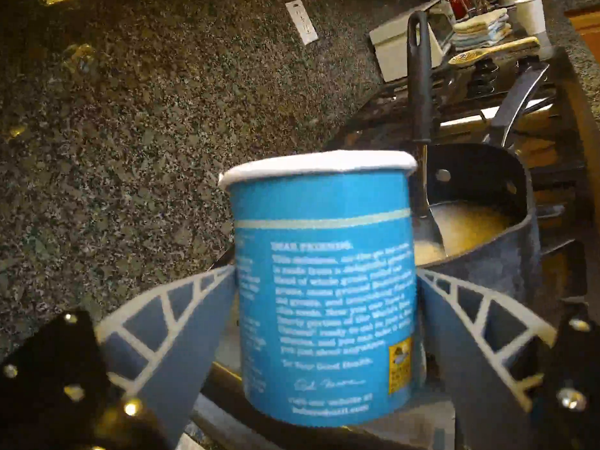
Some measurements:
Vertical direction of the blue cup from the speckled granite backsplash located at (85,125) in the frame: down
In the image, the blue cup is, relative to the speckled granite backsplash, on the right.
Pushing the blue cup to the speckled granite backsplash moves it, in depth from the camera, farther
